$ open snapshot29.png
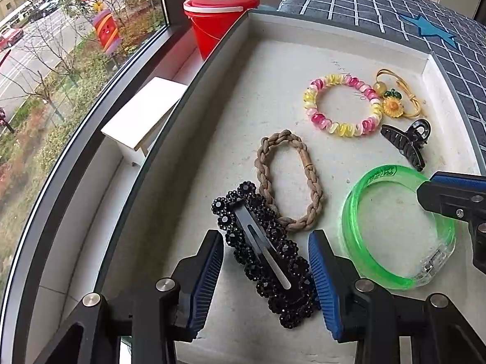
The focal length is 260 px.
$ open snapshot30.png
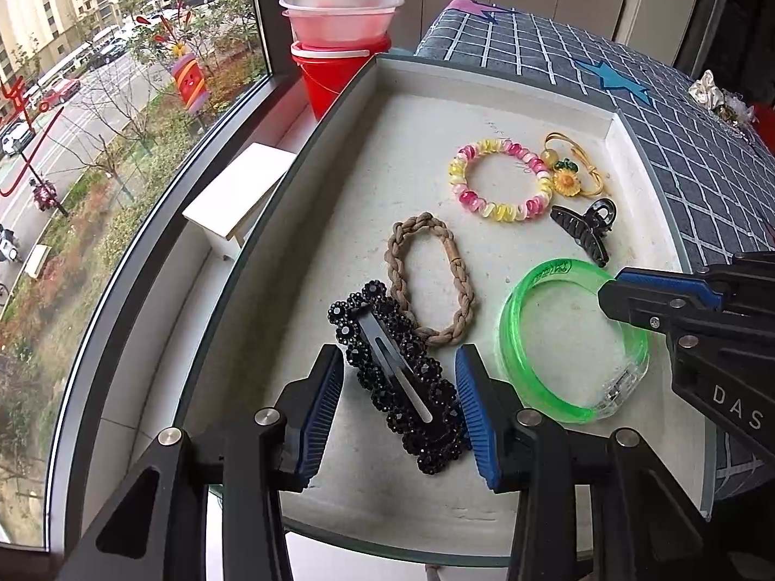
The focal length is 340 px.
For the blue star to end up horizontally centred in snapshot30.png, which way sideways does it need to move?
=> left
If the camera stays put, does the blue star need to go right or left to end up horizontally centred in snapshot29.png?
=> left
